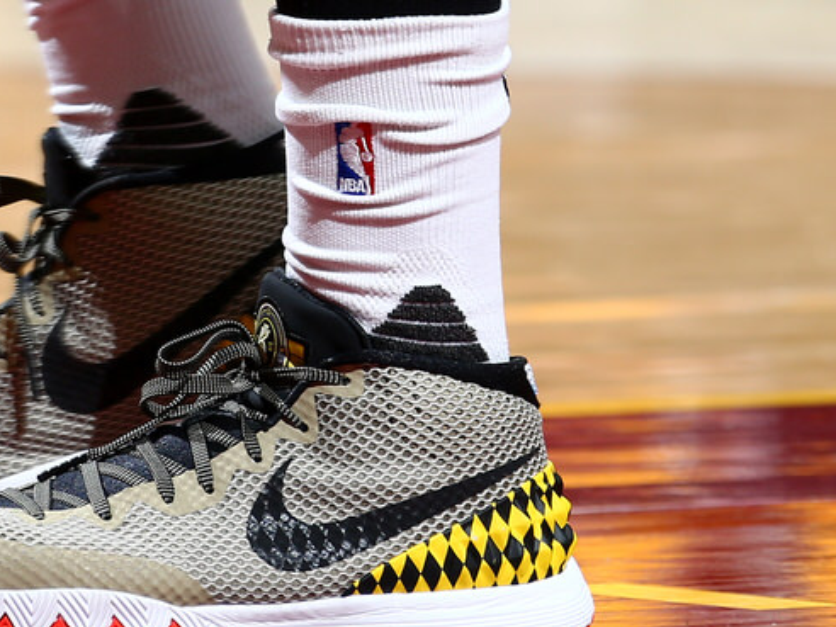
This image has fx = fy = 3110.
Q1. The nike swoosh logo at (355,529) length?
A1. 12 centimeters.

